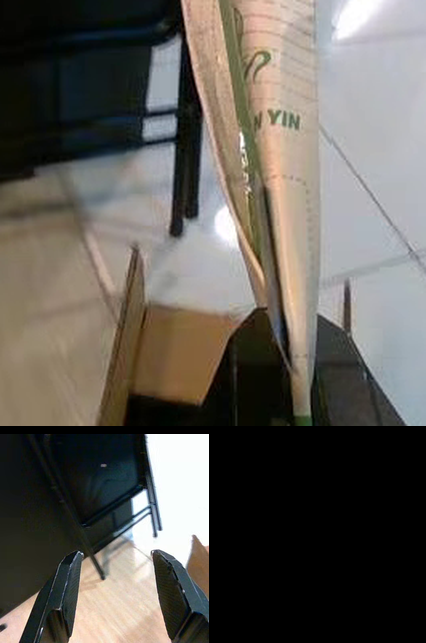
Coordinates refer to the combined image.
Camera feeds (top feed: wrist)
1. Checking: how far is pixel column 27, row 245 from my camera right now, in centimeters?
89.7 cm, roughly.
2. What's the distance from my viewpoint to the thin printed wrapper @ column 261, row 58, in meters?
Depth: 0.086 m.
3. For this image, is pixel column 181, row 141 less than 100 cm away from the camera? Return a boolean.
True
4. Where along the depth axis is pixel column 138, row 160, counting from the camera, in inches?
I'd estimate 40.7 in.
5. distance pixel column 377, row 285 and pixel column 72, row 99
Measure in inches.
That's roughly 18.9 in.
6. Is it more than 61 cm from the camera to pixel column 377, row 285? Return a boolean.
True
